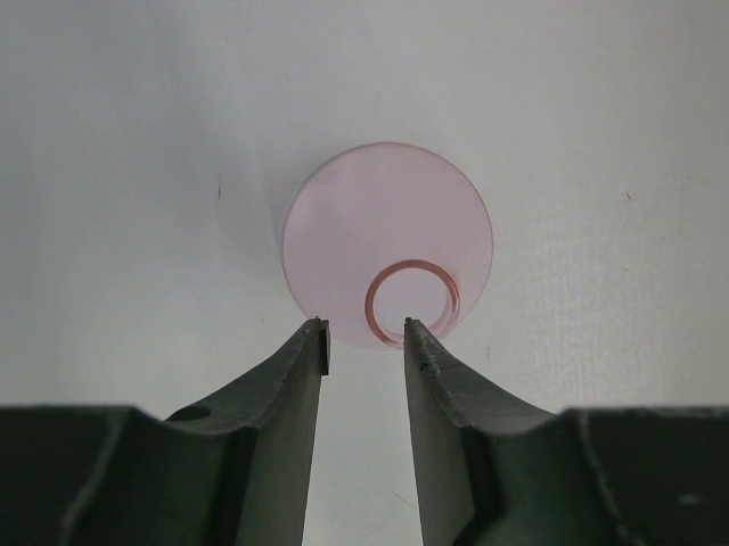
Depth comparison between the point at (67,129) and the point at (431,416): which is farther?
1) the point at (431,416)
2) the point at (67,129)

2) the point at (67,129)

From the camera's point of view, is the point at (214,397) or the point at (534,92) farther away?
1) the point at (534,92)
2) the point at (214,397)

1) the point at (534,92)

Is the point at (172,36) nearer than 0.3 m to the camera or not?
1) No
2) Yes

2) Yes

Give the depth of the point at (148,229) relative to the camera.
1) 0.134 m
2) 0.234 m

2) 0.234 m

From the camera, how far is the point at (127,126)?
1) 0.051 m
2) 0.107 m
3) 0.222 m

3) 0.222 m

